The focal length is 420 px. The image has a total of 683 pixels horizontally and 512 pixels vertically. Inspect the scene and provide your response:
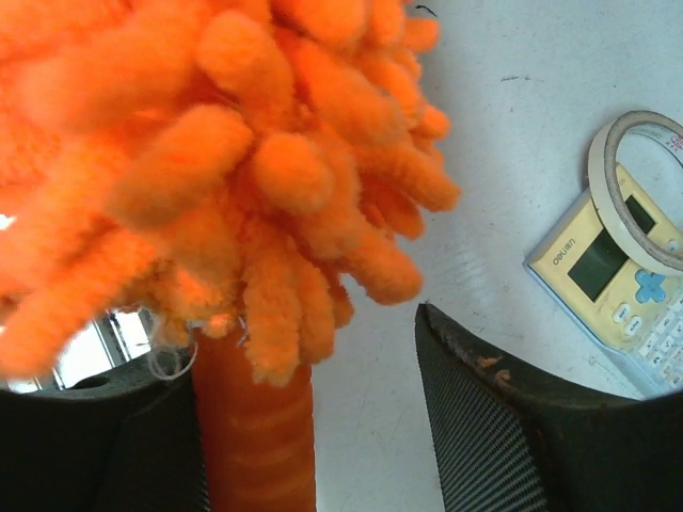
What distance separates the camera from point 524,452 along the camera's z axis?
0.215ft

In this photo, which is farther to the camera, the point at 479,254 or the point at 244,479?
the point at 479,254

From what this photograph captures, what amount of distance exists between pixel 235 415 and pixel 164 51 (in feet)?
0.231

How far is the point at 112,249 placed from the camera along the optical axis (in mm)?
67

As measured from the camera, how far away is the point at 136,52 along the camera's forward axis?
0.065 metres

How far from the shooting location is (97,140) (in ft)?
0.212

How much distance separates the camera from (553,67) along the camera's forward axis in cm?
23.4

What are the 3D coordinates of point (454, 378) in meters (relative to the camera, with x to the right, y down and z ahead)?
(0.026, 0.027, 0.097)

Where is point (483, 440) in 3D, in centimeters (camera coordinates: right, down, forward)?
(2.8, 3.5, 8.1)

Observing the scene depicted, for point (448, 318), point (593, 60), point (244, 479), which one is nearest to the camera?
point (244, 479)

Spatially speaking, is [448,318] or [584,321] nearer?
[448,318]

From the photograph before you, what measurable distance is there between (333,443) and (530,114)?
7.99 inches

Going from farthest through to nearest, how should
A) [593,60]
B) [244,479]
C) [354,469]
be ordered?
[593,60]
[354,469]
[244,479]

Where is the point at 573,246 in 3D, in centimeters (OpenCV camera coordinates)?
(12.1, -0.7, 21.8)

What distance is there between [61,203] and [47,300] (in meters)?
0.016

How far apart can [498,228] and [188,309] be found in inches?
7.49

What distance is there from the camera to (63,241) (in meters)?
0.063

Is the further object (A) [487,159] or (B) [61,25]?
(A) [487,159]

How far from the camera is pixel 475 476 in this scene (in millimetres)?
87

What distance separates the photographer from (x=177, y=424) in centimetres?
8.2

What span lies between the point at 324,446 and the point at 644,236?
190 mm

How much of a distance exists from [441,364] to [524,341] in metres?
0.143

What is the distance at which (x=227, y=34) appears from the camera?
0.066m
